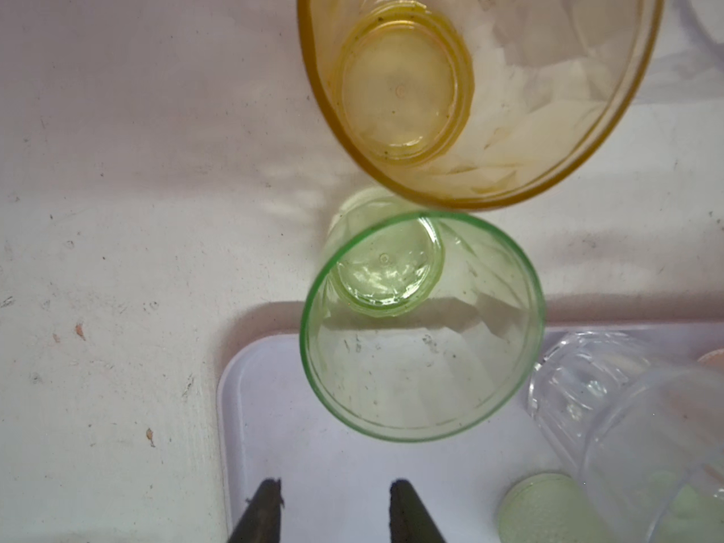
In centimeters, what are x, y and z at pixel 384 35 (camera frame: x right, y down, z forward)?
(0.9, -9.3, 16.7)

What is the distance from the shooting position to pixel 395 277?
19.0 centimetres

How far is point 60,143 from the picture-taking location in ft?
0.523

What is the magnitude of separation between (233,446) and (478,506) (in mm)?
148

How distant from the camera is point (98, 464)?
7.57 inches

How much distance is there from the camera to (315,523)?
21.6cm

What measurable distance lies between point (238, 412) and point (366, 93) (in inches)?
6.22

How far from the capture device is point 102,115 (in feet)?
0.523

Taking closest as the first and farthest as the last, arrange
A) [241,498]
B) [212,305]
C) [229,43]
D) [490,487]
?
[229,43] < [212,305] < [241,498] < [490,487]

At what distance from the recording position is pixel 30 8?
149 mm

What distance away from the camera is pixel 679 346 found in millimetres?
216

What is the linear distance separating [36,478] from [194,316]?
127 millimetres

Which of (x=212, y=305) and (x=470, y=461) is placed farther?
(x=470, y=461)

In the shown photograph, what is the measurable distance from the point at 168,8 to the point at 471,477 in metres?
0.265

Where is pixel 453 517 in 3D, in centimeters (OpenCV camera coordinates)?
(5.4, 13.8, 22.6)

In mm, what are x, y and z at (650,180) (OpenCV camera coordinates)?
(137, -40, 196)

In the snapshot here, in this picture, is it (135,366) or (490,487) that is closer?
(135,366)

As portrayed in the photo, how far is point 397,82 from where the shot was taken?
0.564 ft

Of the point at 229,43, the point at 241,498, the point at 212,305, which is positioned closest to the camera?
the point at 229,43

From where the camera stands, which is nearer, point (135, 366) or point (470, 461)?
point (135, 366)

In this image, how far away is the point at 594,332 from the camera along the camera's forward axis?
206 millimetres

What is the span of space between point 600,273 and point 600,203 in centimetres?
3.3

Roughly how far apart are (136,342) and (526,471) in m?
0.225
